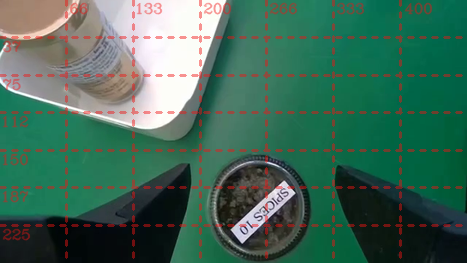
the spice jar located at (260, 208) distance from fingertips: 2.8 centimeters.
